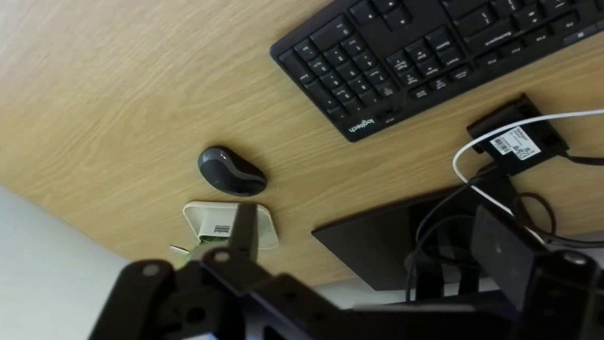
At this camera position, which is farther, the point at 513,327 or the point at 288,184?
the point at 288,184

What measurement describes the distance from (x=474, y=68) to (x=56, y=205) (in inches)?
27.37

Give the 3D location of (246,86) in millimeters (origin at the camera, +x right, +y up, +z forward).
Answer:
(-63, 93, 445)

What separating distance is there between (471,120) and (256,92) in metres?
0.238

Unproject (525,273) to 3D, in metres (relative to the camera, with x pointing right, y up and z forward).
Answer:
(0.071, -0.033, 0.129)

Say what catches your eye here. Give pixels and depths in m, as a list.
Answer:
- black mouse [231,170]: 0.514 m
- black keyboard [424,31]: 0.348 m

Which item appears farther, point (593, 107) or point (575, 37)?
point (593, 107)

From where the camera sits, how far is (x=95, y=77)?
0.463 m

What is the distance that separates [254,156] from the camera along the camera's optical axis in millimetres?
532

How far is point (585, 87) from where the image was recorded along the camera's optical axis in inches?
15.32

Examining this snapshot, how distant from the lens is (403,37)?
0.355 meters

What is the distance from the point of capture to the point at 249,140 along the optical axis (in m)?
0.510

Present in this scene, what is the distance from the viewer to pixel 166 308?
0.337ft

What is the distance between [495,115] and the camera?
0.415m

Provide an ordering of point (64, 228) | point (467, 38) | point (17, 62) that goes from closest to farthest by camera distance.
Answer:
point (467, 38)
point (17, 62)
point (64, 228)

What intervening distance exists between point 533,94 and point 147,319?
0.426 meters

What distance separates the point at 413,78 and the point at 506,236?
0.271m

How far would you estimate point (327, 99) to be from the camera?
16.33 inches
